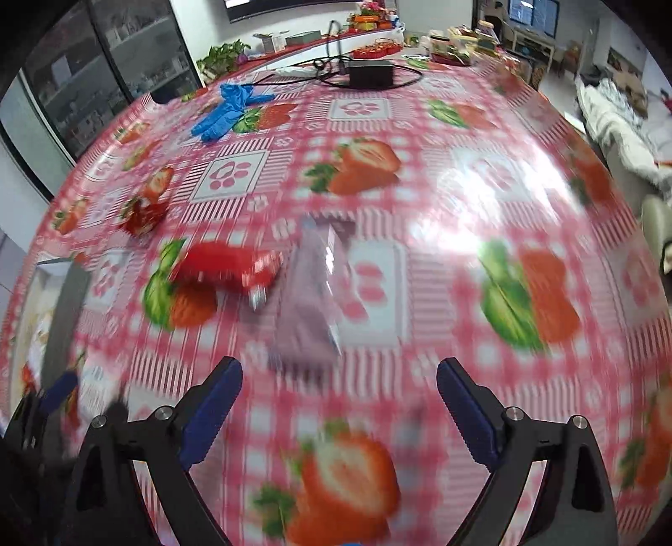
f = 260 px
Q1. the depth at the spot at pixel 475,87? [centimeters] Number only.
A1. 28.6

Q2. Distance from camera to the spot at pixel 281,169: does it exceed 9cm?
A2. Yes.

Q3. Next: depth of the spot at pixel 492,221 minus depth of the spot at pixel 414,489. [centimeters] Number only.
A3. 6.7

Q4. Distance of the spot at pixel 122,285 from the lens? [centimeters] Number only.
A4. 18.5

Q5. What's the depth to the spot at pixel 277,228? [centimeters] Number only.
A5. 18.6

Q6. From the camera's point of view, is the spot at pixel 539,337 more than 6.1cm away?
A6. Yes.

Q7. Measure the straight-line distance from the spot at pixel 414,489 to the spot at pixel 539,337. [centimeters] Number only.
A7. 11.9

